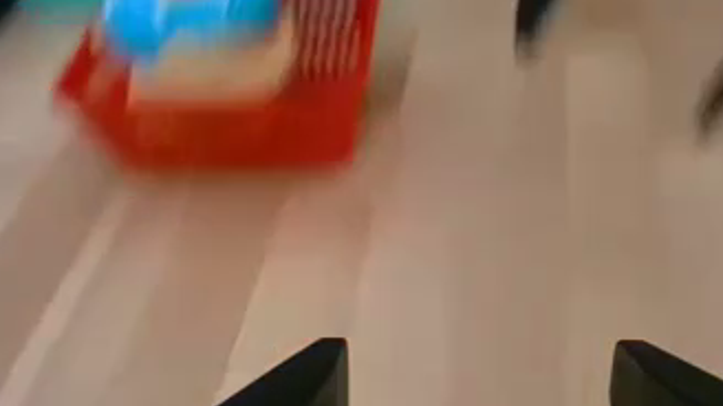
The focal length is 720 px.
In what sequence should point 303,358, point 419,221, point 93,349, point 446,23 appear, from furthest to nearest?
point 446,23
point 419,221
point 93,349
point 303,358

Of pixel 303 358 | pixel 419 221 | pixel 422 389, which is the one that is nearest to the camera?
pixel 303 358

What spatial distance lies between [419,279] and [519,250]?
0.162ft

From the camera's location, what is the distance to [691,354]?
28.4cm

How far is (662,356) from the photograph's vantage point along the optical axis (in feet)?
0.311

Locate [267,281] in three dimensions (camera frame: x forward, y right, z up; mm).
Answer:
(336, -43, -37)

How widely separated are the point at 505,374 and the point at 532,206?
97 mm

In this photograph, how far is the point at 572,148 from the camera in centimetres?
37.8

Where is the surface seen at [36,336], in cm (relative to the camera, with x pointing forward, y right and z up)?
(32.8, -14.6, -6.1)

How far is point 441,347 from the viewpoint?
0.300 m

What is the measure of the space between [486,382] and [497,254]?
0.226 feet

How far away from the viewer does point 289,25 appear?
38.3 centimetres

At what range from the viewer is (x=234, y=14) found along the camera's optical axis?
0.336m

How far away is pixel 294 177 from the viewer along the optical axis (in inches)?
15.13

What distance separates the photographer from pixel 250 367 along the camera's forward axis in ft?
0.997

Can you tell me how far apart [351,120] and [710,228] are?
0.180 m

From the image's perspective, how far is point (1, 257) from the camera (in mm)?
366

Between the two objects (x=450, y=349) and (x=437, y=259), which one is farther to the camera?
(x=437, y=259)

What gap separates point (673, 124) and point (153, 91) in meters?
0.271

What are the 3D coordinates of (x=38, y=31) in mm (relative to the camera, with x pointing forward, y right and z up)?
(514, -221, 117)

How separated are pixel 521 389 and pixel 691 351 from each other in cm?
7.4

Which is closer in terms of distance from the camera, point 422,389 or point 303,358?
point 303,358

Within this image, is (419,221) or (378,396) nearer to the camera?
(378,396)
